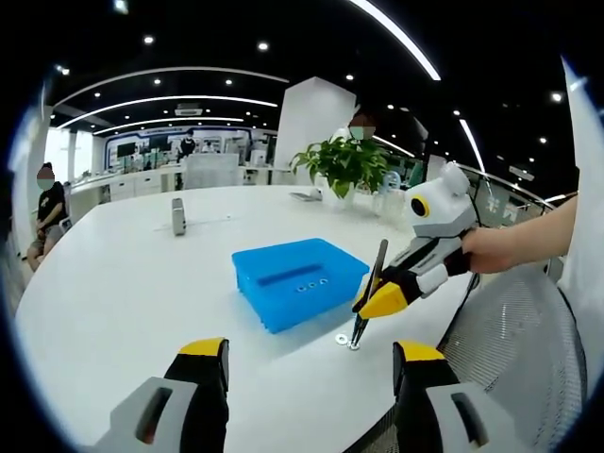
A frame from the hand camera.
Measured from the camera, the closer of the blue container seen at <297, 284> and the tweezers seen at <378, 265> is the tweezers.
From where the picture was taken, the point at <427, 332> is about 238 millimetres away.
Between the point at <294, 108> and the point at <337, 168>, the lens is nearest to the point at <337, 168>.
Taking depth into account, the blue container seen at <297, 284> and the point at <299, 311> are 89 millimetres apart.
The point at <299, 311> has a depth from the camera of 222 millimetres.
